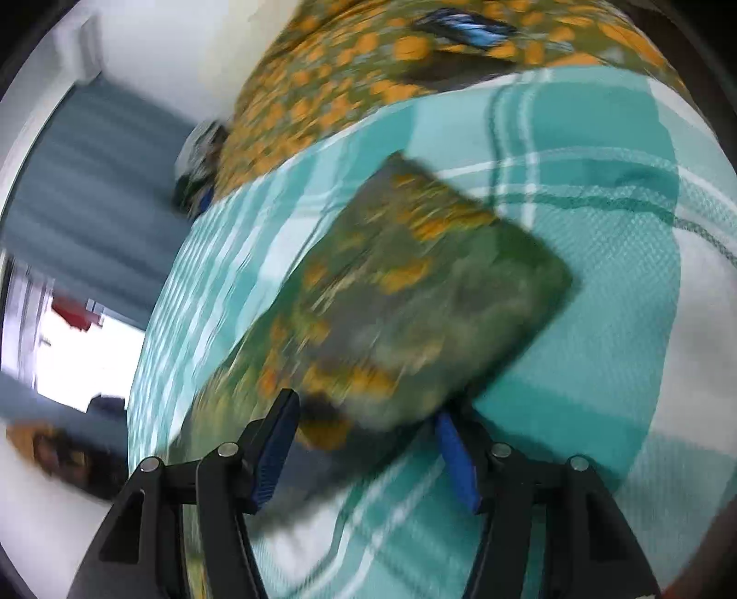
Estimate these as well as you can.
Prompt: Roughly how far is pixel (153,381) from pixel (527,296) in the actual scene?
(A) 9.2 inches
(B) 36.5 inches
(C) 4.6 inches
(D) 18.3 inches
Response: B

Prompt: Camera distance of pixel (570,417)?
(A) 6.0 inches
(B) 1.3 inches
(C) 2.8 inches
(D) 0.6 inches
Response: C

Prompt: Now find how far pixel (482,119) is from pixel (371,89).
(A) 8.9 inches
(B) 16.8 inches
Response: A

Prompt: Given pixel (527,296) and pixel (482,119), return the one farther from the camera.
(A) pixel (527,296)
(B) pixel (482,119)
Response: B

Prompt: Range to pixel (153,381)?
(A) 16.6 inches
(B) 26.7 inches
Response: B

Prompt: Tell me the distance from the viewpoint to pixel (227,454).
(A) 1.6 inches
(B) 2.8 inches
Response: B

